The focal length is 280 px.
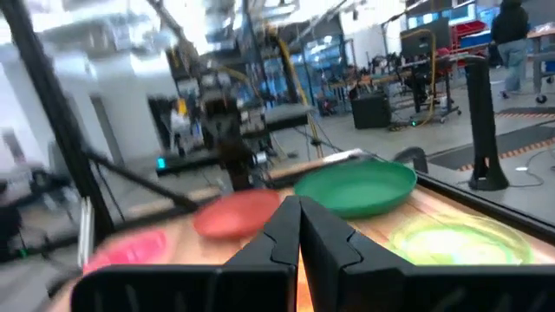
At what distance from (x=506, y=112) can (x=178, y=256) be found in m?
4.773

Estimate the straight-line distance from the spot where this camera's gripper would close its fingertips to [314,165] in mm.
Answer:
749

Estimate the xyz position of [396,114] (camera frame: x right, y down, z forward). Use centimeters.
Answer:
(207.9, -73.6, 483.7)

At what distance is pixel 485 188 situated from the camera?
2.080 m

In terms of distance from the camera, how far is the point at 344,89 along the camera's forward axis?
534.6 centimetres

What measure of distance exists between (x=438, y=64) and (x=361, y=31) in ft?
5.193

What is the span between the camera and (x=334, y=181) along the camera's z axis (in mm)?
669

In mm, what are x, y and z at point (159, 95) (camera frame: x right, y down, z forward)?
(-1809, -955, 4331)

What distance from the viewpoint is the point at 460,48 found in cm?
420.3

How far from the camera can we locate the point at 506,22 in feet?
12.360

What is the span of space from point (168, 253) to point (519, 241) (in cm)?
57.0

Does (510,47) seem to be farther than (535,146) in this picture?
Yes

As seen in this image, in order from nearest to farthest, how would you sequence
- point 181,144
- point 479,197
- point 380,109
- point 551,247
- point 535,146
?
point 551,247
point 479,197
point 181,144
point 535,146
point 380,109

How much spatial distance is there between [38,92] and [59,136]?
10.5cm

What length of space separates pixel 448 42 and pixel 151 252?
4726 millimetres

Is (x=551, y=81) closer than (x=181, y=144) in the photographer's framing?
No

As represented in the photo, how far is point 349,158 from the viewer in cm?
83.0

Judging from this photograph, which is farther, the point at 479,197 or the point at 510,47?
the point at 510,47

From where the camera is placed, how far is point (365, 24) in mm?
5017

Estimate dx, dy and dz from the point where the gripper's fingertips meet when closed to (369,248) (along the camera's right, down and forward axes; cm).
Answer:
(1.1, 0.3, -4.4)

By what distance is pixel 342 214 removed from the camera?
50.4 cm

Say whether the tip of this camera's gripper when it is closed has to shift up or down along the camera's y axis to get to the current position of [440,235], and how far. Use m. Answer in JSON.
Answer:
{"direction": "down", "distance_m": 0.098}

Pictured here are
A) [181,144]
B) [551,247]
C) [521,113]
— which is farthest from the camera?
[521,113]

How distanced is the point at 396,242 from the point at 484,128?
82.78 inches

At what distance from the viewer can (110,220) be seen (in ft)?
2.345

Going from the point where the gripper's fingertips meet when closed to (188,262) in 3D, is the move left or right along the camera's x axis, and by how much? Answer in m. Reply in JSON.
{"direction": "left", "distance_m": 0.170}

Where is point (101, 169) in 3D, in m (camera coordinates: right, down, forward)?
(-0.438, 0.030, 0.698)
